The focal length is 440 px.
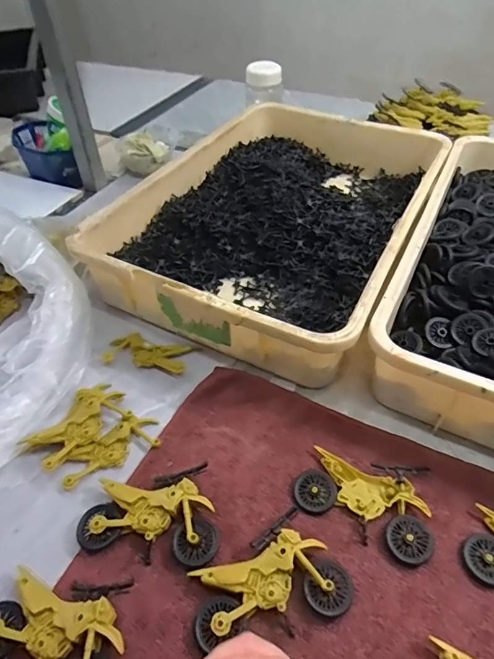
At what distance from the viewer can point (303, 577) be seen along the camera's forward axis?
34.0 centimetres

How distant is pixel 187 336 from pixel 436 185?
0.392 meters

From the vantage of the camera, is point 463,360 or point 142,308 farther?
point 142,308

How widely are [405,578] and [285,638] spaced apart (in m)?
0.105

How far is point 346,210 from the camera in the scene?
61.5 cm

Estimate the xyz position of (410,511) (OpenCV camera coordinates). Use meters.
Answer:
(0.142, 0.158, 0.379)

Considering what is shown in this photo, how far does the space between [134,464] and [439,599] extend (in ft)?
0.922

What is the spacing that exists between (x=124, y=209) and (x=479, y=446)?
0.496m

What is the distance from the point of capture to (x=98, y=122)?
1.248 m

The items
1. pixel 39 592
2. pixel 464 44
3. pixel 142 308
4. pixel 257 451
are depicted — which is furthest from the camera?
pixel 464 44

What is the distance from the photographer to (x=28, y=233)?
1.649 ft

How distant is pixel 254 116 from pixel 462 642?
78.3 cm

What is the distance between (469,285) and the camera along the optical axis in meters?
0.493

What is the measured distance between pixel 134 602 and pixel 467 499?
293 mm

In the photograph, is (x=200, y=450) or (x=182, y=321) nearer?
(x=200, y=450)

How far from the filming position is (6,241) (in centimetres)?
50.3

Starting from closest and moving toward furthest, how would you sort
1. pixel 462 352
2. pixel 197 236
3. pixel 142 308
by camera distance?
pixel 462 352 → pixel 142 308 → pixel 197 236

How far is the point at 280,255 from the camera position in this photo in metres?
0.595

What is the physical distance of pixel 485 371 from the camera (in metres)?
0.438

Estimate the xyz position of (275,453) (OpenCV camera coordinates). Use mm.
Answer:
(27, 120, 422)

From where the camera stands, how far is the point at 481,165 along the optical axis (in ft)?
2.317

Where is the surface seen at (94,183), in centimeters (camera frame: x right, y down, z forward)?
(-27.5, -26.4, 78.5)

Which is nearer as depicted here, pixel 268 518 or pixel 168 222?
pixel 268 518
